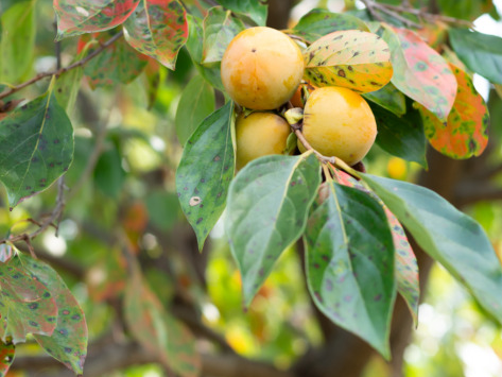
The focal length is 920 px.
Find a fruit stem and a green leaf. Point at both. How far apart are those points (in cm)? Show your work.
Fruit stem: at (323, 157), depth ≈ 54.9 cm
Green leaf: at (351, 263), depth ≈ 50.3 cm
Offset across the image ≈ 5.8 cm
Depth offset = 54.9 - 50.3 = 4.6 cm
Distance = √(offset across the image² + depth offset²) = √(5.8² + 4.6²) = 7.4 cm
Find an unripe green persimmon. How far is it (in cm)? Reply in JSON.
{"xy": [262, 68], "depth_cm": 56.7}
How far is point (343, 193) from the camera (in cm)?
52.2
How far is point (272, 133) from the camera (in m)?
0.581
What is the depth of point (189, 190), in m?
0.580
